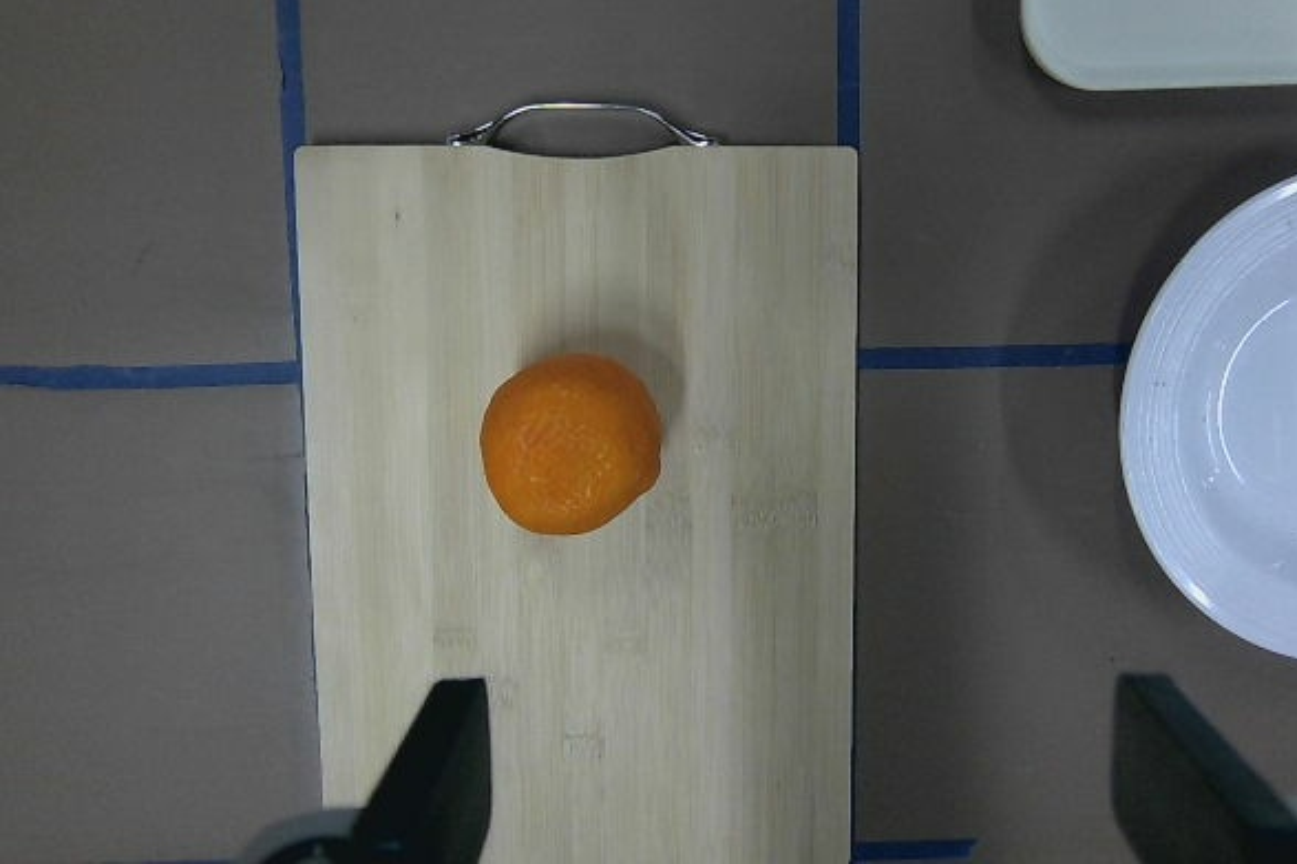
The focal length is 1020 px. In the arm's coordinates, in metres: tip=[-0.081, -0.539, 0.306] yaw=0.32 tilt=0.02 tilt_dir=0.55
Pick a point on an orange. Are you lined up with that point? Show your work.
Orange: pixel (571, 445)
Going straight down, the gripper lands at: (725, 399)
Error right in the picture ≈ -0.061 m
Error up in the picture ≈ -0.006 m
Picture right, in the arm's axes = (cos(yaw), sin(yaw)) = (cos(0.32), sin(0.32)) = (0.949, 0.315)
Picture up, in the arm's axes = (-sin(yaw), cos(yaw)) = (-0.315, 0.949)
Move = error right × picture right + error up × picture up = -0.061 × (0.949, 0.315) + (-0.006) × (-0.315, 0.949) = (-0.056, -0.025) m
Target = tip + move = (-0.081, -0.539) + (-0.056, -0.025) = (-0.137, -0.564) m
Length of the move = √((-0.056)² + (-0.025)²) = 0.061 m
Lined up (within 0.02 m)? 0.061 ≥ 0.02, so no
